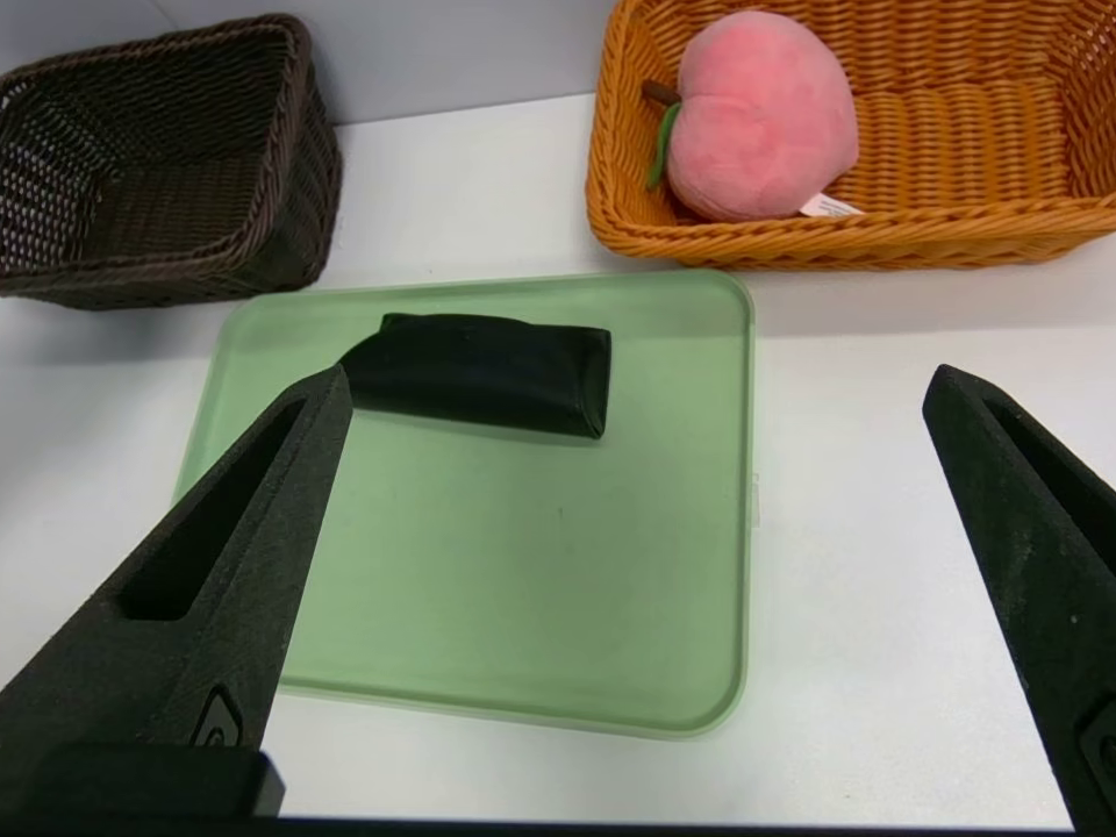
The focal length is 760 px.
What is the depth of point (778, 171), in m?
0.405
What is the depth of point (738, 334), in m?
0.453
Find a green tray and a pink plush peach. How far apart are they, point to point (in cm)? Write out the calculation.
Green tray: pixel (524, 585), depth ≈ 43.2 cm
Pink plush peach: pixel (763, 147), depth ≈ 39.8 cm
Offset in the image plane ≈ 27.1 cm
Depth offset = 43.2 − 39.8 = 3.4 cm
Distance = √(offset in the image plane² + depth offset²) = √(27.1² + 3.4²) = 27.3 cm
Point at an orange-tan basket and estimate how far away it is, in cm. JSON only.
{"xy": [1046, 129], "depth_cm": 43.6}
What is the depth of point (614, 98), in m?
0.439
